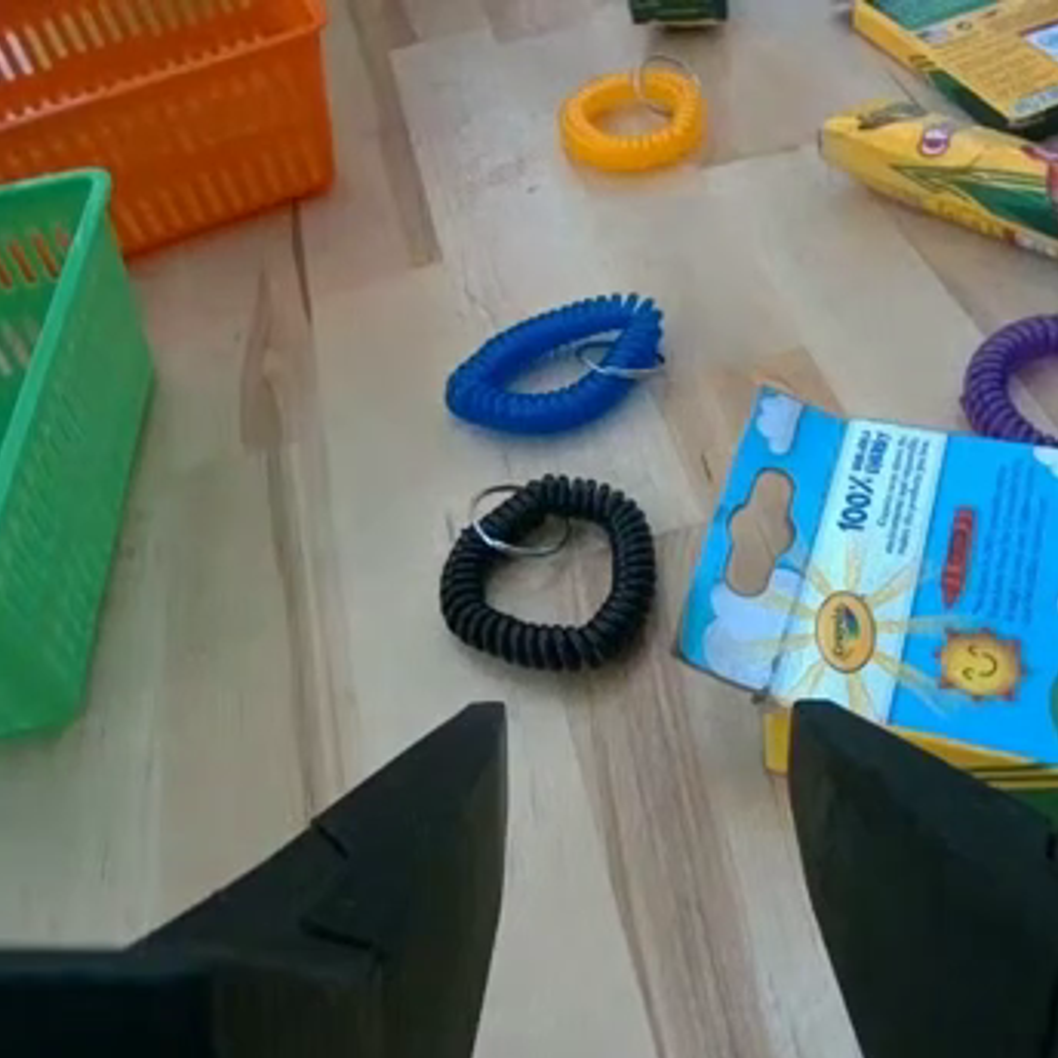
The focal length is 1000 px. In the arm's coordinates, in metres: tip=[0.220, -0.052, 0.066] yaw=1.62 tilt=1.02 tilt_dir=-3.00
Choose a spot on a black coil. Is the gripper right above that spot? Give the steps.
Black coil: pixel (530, 644)
Where the gripper would land: (689, 961)
Error right in the image ≈ -0.029 m
Error up in the image ≈ 0.063 m
Image right, in the arm's axes = (cos(yaw), sin(yaw)) = (cos(1.62), sin(1.62)) = (-0.049, 0.999)
Image up, in the arm's axes = (-sin(yaw), cos(yaw)) = (-0.999, -0.049)
Move = error right * image right + error up * image up = -0.029 * (-0.049, 0.999) + 0.063 * (-0.999, -0.049) = (-0.062, -0.032) m
Goal = tip + move = (0.220, -0.052) + (-0.062, -0.032) = (0.158, -0.084) m
Length of the move = sqrt((-0.062)^2 + (-0.032)^2) = 0.070 m
Lined up (within 0.02 m)? 0.070 >= 0.02, so no
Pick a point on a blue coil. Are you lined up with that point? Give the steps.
Blue coil: pixel (524, 413)
Where the gripper would land: (689, 961)
Error right in the image ≈ -0.031 m
Error up in the image ≈ 0.134 m
Image right, in the arm's axes = (cos(yaw), sin(yaw)) = (cos(1.62), sin(1.62)) = (-0.049, 0.999)
Image up, in the arm's axes = (-sin(yaw), cos(yaw)) = (-0.999, -0.049)
Move = error right * image right + error up * image up = -0.031 * (-0.049, 0.999) + 0.134 * (-0.999, -0.049) = (-0.132, -0.038) m
Goal = tip + move = (0.220, -0.052) + (-0.132, -0.038) = (0.088, -0.090) m
Length of the move = sqrt((-0.132)^2 + (-0.038)^2) = 0.137 m
Lined up (within 0.02 m)? 0.137 >= 0.02, so no
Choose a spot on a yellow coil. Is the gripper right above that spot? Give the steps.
Yellow coil: pixel (610, 152)
Where the gripper would land: (689, 961)
Error right in the image ≈ -0.007 m
Error up in the image ≈ 0.254 m
Image right, in the arm's axes = (cos(yaw), sin(yaw)) = (cos(1.62), sin(1.62)) = (-0.049, 0.999)
Image up, in the arm's axes = (-sin(yaw), cos(yaw)) = (-0.999, -0.049)
Move = error right * image right + error up * image up = -0.007 * (-0.049, 0.999) + 0.254 * (-0.999, -0.049) = (-0.253, -0.019) m
Goal = tip + move = (0.220, -0.052) + (-0.253, -0.019) = (-0.033, -0.071) m
Length of the move = sqrt((-0.253)^2 + (-0.019)^2) = 0.254 m
Lined up (within 0.02 m)? 0.254 >= 0.02, so no
